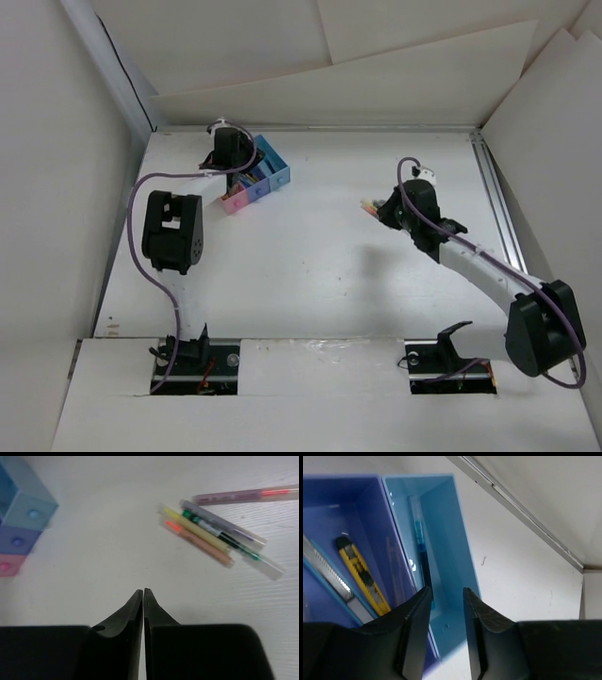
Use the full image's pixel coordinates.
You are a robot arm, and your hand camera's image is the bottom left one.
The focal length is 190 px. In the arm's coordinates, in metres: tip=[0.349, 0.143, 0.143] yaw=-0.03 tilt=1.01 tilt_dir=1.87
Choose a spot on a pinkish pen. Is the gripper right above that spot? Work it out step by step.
Pinkish pen: pixel (242, 496)
Spot straight below the gripper: (186, 587)
Error right in the image ≈ 0.075 m
Error up in the image ≈ 0.108 m
Image right, in the arm's axes = (cos(yaw), sin(yaw)) = (cos(-0.03), sin(-0.03)) = (1.000, -0.030)
Image up, in the arm's axes = (-sin(yaw), cos(yaw)) = (0.030, 1.000)
Move = error right × image right + error up × image up = 0.075 × (1.000, -0.030) + 0.108 × (0.030, 1.000) = (0.078, 0.106) m
Target = tip + move = (0.349, 0.143) + (0.078, 0.106) = (0.427, 0.249) m
Length of the move = √(0.078² + 0.106²) = 0.132 m
Lined up (within 0.02 m)? 0.132 ≥ 0.02, so no
